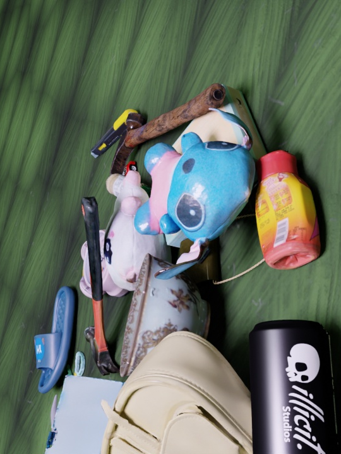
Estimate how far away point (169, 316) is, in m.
0.698
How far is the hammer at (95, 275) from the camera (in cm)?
89.7
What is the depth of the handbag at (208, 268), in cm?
75.1
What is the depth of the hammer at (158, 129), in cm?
89.6
